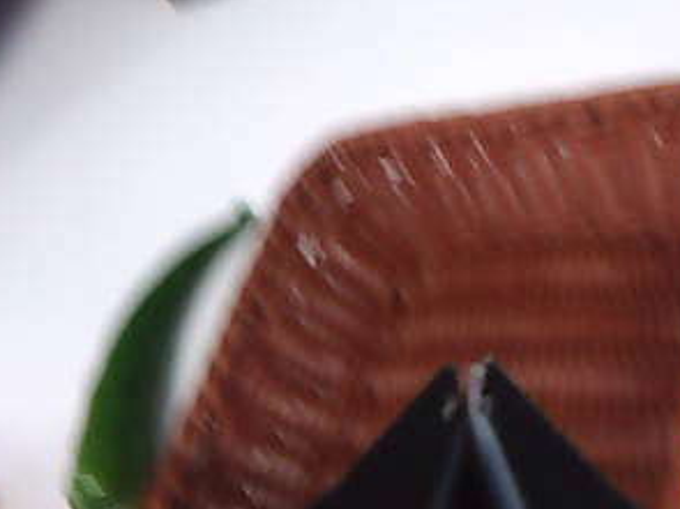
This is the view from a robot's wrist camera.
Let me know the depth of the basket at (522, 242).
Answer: 0.402 meters
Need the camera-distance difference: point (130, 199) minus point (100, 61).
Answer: -0.122 meters
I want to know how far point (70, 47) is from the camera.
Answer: 0.768 meters
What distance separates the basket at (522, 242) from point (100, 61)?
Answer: 0.419 meters
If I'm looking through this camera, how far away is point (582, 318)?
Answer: 0.367 meters
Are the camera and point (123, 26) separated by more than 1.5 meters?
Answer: no
